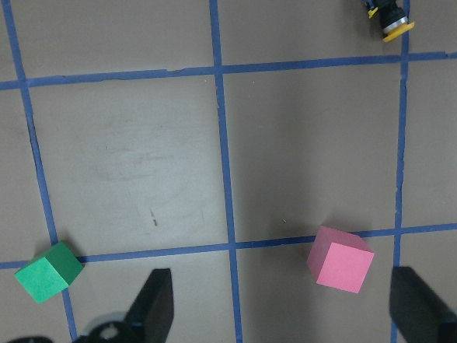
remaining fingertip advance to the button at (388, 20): 31 centimetres
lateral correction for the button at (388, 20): right
